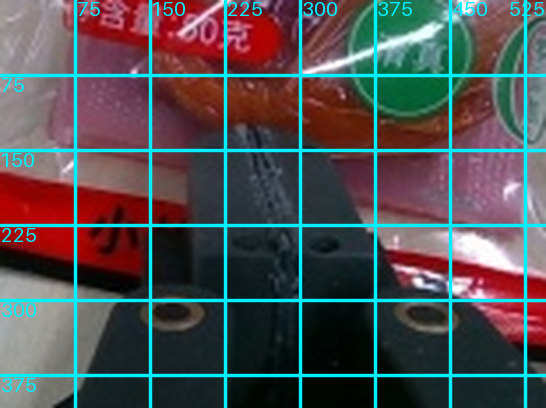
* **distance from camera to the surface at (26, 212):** 11 centimetres
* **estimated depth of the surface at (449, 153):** 10 centimetres
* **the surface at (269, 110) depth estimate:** 9 centimetres
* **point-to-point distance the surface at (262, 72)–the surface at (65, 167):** 3 centimetres
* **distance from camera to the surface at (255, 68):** 10 centimetres
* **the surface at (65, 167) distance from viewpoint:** 11 centimetres
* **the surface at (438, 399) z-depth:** 6 centimetres
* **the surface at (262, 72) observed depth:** 10 centimetres
